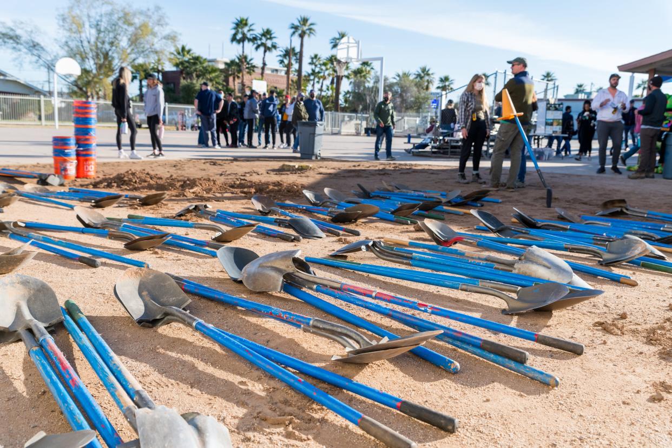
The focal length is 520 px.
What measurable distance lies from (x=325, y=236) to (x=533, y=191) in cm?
484

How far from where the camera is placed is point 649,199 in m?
7.79

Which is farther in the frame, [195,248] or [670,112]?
[670,112]

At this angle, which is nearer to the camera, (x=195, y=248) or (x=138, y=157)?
(x=195, y=248)

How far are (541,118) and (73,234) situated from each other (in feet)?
54.2

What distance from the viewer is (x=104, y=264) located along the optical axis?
378 centimetres

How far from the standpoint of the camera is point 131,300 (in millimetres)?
2846

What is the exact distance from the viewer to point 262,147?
17125 mm

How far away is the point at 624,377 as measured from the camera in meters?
2.32

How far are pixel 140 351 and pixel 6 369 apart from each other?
540 mm

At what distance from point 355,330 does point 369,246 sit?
1.47 m

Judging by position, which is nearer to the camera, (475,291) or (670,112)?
(475,291)

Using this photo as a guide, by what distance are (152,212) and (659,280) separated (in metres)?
4.99

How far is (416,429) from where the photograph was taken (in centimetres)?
190

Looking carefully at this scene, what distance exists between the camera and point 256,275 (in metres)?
3.25

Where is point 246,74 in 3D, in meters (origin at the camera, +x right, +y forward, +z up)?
(-10.71, 62.16, 17.84)

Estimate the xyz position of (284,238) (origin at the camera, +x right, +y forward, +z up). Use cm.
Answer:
(-47, 474, -14)

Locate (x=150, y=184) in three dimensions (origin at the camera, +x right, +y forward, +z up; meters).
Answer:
(-2.76, 7.71, 0.58)

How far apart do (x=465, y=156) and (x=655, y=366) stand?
22.3ft

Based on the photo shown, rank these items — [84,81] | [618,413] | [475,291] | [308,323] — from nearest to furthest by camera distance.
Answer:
1. [618,413]
2. [308,323]
3. [475,291]
4. [84,81]

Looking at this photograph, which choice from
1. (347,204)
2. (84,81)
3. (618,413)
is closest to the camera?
(618,413)

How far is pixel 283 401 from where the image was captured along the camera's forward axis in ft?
6.75

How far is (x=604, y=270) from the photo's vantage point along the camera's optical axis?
395cm
